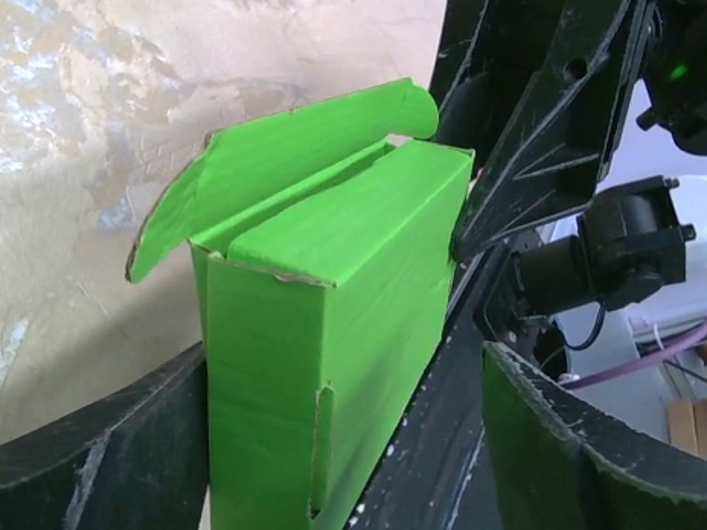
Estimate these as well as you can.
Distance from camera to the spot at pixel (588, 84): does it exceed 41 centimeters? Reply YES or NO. NO
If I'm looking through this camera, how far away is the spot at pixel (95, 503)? The scene depth at the spot at pixel (95, 503) is 8.0 centimeters.
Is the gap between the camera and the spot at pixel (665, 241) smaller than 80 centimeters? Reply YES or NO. YES
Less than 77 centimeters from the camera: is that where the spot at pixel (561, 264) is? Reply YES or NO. YES
